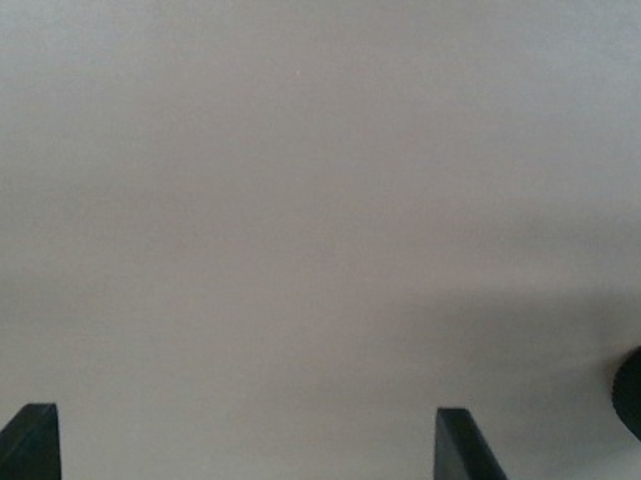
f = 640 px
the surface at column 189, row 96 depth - 529 millimetres
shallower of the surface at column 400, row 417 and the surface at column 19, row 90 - the surface at column 19, row 90
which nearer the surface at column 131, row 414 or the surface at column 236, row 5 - the surface at column 236, row 5
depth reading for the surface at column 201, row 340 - 585 millimetres
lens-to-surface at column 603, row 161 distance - 558 millimetres
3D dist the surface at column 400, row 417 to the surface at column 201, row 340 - 198 millimetres
